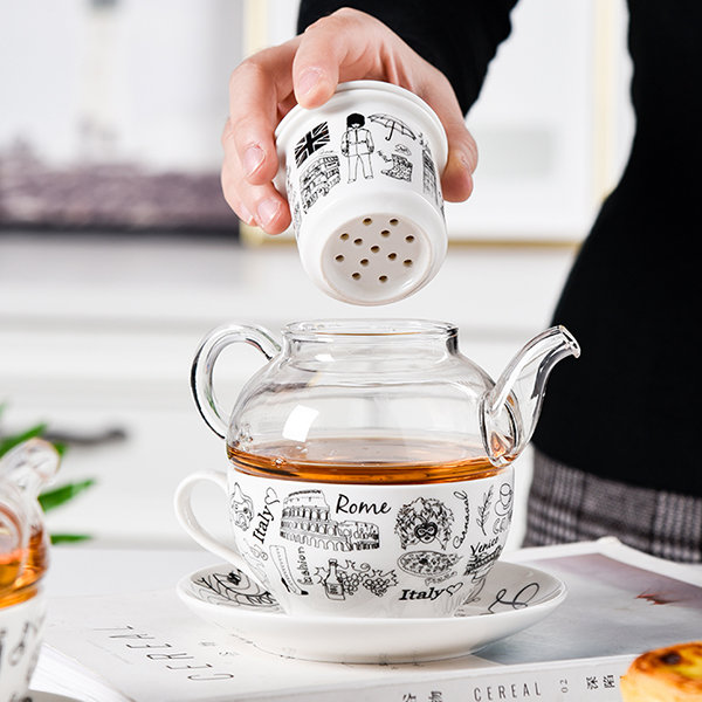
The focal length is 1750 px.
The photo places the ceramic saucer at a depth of 67.3cm.
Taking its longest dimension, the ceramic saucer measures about 14.4cm.
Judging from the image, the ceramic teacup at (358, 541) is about 12.6cm long.
